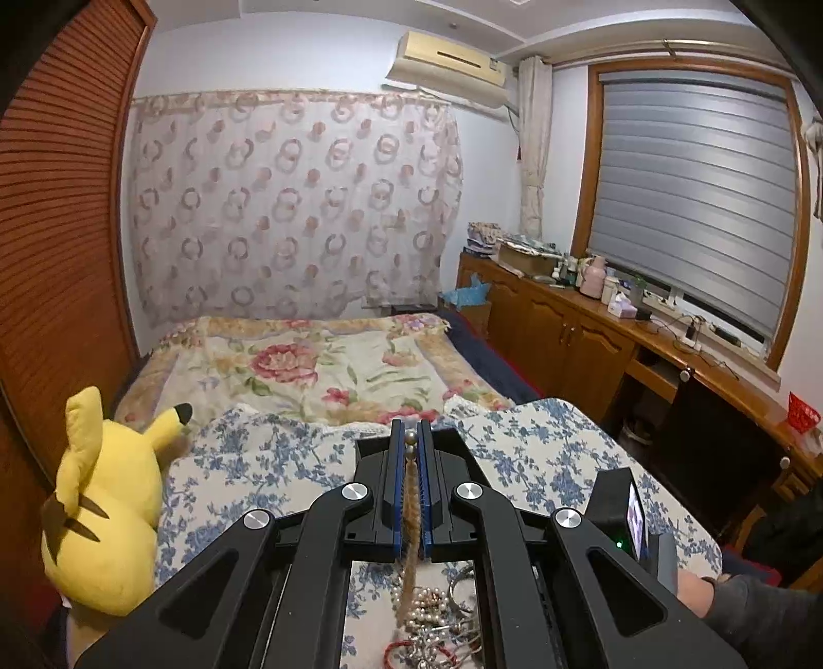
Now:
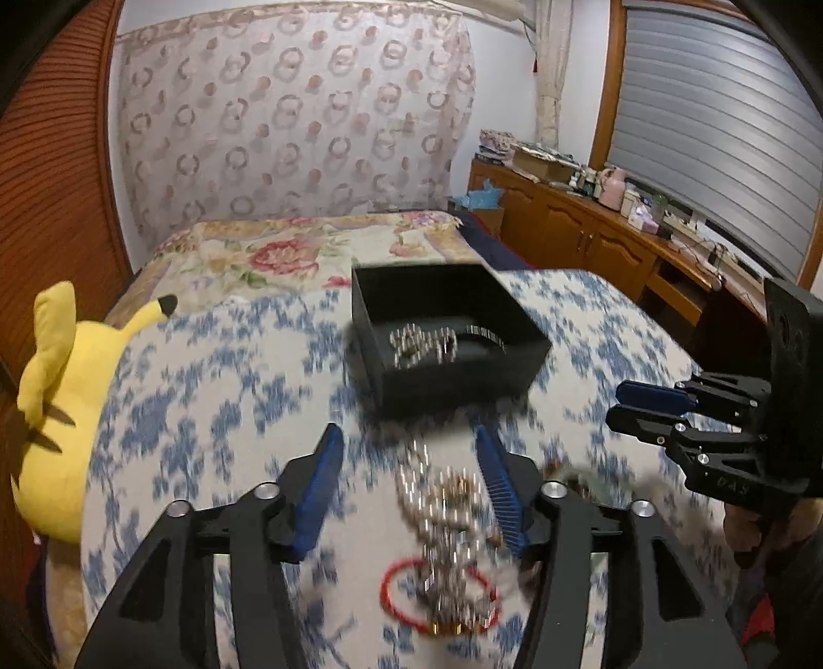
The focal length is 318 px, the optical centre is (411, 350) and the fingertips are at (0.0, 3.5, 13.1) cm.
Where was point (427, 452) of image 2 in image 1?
[412, 576]
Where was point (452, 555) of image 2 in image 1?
[427, 639]
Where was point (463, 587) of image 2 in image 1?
[434, 657]
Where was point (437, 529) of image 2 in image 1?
[418, 624]
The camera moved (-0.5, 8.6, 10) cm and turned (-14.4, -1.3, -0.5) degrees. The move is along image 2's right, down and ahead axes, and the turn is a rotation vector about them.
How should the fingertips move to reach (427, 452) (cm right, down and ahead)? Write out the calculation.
Same point in image 1: (412, 576)
Lens distortion: too large to triangulate
Depth ~ 20.5 cm
Right of the camera ~ 1.1 cm
Down from the camera ~ 6.8 cm
Offset = (right, down, depth) - fingertips = (1.1, 6.8, 20.5) - (0.0, 3.5, 13.1) = (1.1, 3.3, 7.4) cm
Between the fingers? no
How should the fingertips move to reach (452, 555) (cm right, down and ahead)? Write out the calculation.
Same point in image 1: (427, 639)
Lens distortion: too large to triangulate
Depth ~ 14.0 cm
Right of the camera ~ 2.2 cm
Down from the camera ~ 10.7 cm
Offset = (right, down, depth) - fingertips = (2.2, 10.7, 14.0) - (0.0, 3.5, 13.1) = (2.2, 7.2, 0.9) cm
Between the fingers? no
